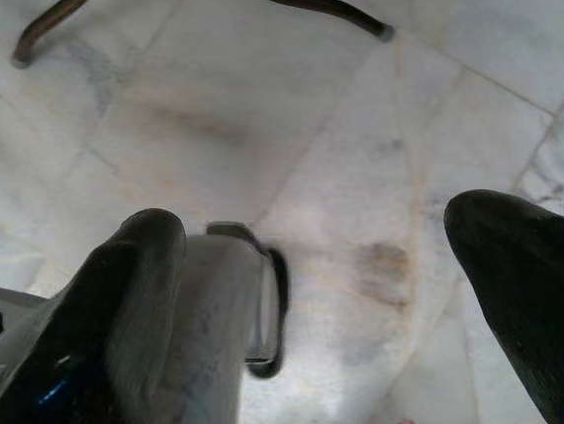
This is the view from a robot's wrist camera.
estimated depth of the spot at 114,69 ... 65.9 centimeters.
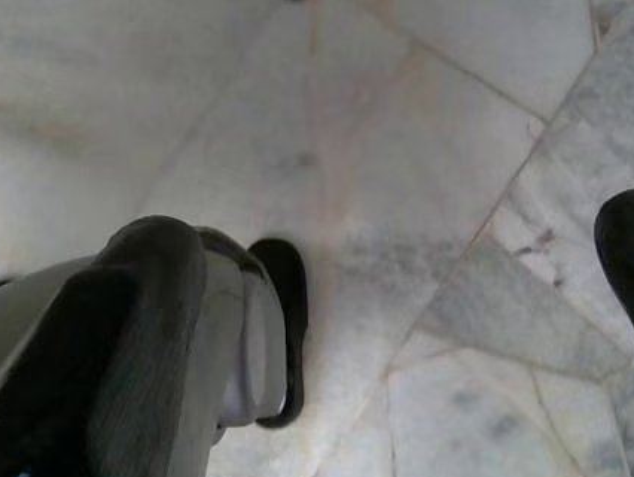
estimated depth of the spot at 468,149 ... 62.4 centimeters.
